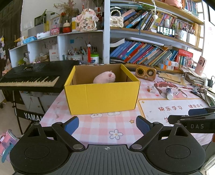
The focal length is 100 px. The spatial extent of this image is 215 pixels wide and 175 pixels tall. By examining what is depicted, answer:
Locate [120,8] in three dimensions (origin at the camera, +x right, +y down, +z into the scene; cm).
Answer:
(9.0, -61.3, 53.7)

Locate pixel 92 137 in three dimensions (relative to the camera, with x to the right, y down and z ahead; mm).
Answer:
(-45, 126, 266)

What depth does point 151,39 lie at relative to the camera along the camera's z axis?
763 millimetres

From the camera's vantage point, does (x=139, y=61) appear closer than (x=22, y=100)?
Yes

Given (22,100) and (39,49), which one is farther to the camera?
(22,100)

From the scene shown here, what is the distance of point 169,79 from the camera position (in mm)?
644

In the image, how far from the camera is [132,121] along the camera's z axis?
0.320m

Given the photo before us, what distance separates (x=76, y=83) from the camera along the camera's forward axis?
499 mm

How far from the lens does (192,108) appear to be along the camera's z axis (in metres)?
0.369

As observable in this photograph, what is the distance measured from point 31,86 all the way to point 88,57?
1.536ft

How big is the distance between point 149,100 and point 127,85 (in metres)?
0.185

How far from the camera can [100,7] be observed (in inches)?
23.06

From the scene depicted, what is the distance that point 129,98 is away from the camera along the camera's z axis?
337 mm

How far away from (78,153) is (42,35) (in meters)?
1.023

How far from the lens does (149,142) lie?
0.206 ft

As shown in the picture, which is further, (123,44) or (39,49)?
(39,49)

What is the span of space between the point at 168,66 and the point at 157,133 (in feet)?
2.825
